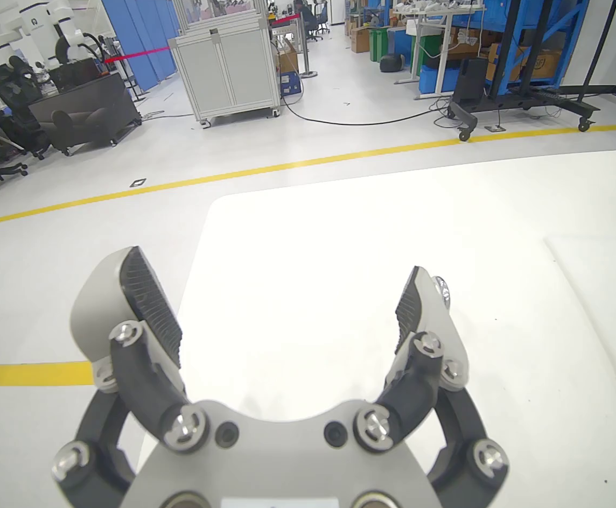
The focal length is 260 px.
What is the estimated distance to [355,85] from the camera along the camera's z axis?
10.921 ft

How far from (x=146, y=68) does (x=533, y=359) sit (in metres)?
7.629

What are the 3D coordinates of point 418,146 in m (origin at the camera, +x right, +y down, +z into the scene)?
(0.835, -0.811, 1.991)

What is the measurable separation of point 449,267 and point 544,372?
0.127 m

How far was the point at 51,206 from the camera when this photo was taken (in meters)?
2.080

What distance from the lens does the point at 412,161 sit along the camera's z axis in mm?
1853

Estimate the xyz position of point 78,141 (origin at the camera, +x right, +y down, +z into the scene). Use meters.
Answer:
(-2.876, -1.415, 2.897)

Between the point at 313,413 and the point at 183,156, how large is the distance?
2.817m

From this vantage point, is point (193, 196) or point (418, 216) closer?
point (418, 216)

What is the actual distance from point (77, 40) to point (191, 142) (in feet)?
5.976

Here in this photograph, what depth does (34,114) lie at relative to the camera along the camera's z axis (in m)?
2.587

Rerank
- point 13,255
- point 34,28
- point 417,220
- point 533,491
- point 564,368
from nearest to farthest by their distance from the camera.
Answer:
point 533,491 → point 564,368 → point 417,220 → point 13,255 → point 34,28

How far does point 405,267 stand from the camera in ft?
1.011

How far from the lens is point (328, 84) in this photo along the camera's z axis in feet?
11.621

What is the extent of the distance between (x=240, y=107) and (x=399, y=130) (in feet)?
5.756

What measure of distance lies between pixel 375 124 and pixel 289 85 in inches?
65.73

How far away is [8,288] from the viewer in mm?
1419

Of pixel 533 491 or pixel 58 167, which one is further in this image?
pixel 58 167

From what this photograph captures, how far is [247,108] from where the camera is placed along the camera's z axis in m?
2.858

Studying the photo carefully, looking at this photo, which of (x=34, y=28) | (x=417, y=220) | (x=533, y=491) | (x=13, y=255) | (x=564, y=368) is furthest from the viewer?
(x=34, y=28)

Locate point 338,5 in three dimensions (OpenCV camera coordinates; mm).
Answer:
(817, -6533, 6523)

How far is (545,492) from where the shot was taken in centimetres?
16.3

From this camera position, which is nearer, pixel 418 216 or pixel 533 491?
pixel 533 491
